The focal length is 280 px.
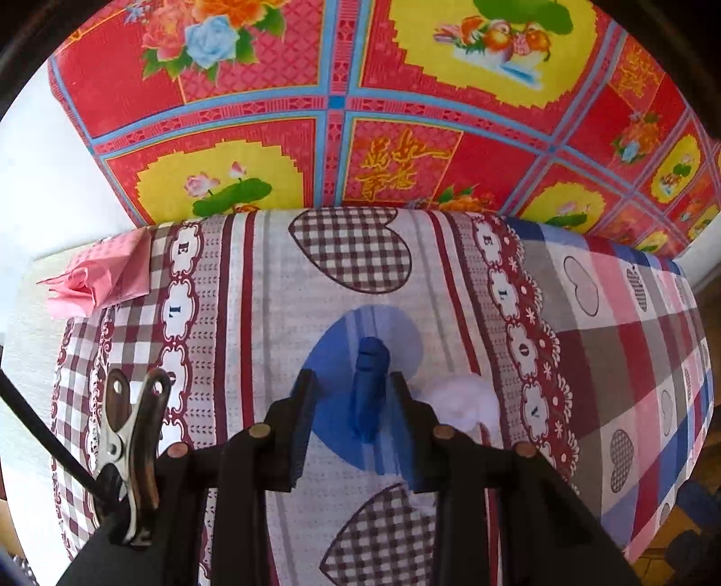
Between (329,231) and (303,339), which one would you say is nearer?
(303,339)

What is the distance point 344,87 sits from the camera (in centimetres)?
9.5

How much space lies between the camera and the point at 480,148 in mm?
131

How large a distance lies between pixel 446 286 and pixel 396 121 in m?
0.095

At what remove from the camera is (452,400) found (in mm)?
125

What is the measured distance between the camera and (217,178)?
0.132 metres

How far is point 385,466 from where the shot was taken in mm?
110

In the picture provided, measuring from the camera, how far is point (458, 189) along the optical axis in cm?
16.6

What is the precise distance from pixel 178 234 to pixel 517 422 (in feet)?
0.744

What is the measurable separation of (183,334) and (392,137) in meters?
0.150

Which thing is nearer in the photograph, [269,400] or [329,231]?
[269,400]

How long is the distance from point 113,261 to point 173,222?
5.8 centimetres

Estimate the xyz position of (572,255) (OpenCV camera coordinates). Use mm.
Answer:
(196, -46, 181)

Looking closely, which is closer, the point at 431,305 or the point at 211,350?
the point at 211,350

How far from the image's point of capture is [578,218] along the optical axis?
0.608 feet

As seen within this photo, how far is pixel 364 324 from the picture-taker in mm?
137

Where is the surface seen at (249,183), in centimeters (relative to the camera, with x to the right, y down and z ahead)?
(-5.8, -7.2, 14.2)

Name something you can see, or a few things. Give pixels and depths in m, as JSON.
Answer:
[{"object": "heart-patterned checked bedsheet", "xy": [351, 253], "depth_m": 0.152}]
